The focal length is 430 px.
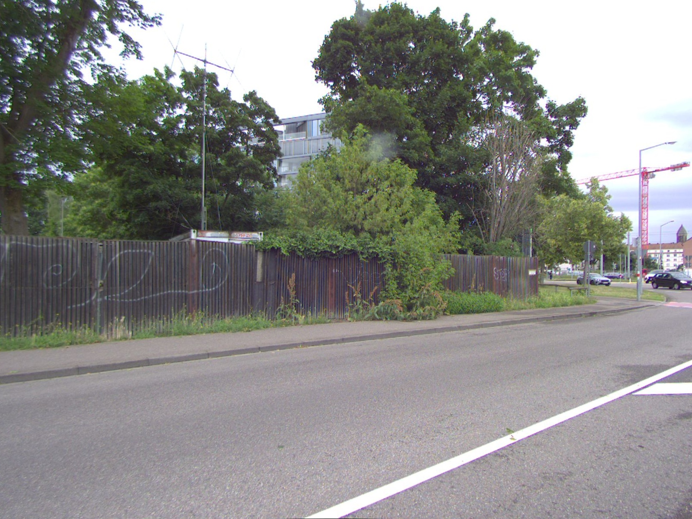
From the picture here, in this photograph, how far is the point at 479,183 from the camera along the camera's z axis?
19.4 metres

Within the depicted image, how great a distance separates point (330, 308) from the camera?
1188cm

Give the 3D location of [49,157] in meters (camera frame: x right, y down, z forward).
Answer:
(-9.38, -3.10, 13.27)

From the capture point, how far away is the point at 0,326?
301 inches

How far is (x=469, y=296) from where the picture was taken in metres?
15.1

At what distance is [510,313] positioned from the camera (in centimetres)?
1395

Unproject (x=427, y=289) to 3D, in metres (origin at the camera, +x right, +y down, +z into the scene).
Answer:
(2.48, 0.86, 12.95)

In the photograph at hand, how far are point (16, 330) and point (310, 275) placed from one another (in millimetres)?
6627

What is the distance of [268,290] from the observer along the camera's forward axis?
1106 centimetres

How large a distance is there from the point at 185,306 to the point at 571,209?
33984mm

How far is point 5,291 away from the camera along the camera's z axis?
7.67 meters

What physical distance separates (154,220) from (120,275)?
26431 mm

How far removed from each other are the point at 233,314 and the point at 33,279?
13.5 feet

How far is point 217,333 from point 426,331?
4.98 m

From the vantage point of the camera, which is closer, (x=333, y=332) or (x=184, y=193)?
(x=333, y=332)

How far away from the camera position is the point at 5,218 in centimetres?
1487

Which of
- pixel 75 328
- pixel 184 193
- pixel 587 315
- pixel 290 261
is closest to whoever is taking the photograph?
pixel 75 328

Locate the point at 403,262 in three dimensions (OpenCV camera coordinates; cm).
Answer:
(185, 10, 1382)

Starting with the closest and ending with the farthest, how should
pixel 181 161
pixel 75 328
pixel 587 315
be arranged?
pixel 75 328 < pixel 587 315 < pixel 181 161

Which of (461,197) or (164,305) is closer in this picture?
(164,305)

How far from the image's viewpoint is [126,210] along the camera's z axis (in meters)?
27.0

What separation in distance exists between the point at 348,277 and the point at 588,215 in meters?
29.9

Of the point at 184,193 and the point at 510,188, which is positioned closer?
the point at 510,188
